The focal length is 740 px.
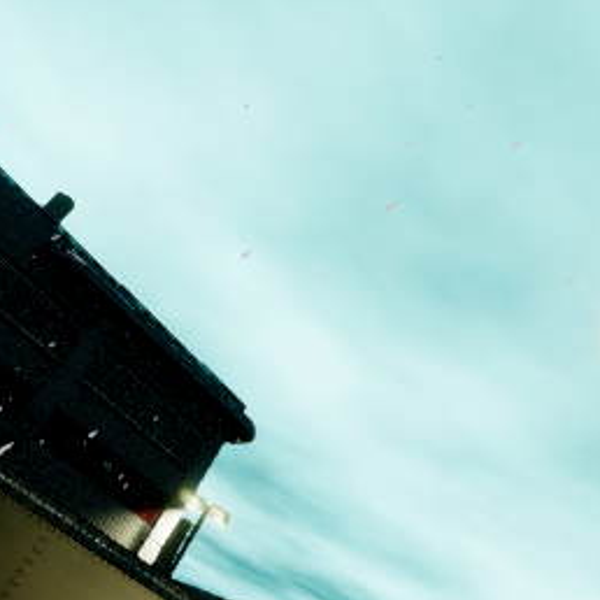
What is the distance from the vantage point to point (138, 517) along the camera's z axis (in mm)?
32987

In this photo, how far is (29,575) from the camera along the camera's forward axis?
7889mm

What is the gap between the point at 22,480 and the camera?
7.90 m

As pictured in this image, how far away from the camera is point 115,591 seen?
855 cm

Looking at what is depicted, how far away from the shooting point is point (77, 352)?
31.0m

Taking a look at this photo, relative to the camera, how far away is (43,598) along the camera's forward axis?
798cm

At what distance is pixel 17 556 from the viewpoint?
25.6 ft
